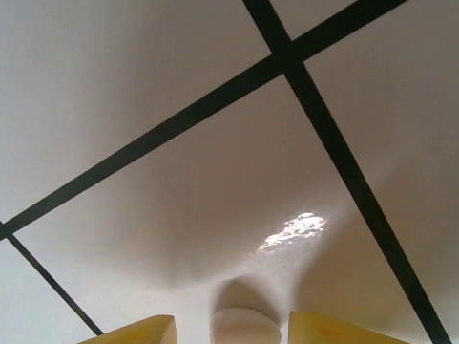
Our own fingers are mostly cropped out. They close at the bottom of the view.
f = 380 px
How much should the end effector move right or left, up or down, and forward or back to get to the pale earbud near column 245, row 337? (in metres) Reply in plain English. Shift 0.004 m to the right, 0.001 m down and 0.000 m back.
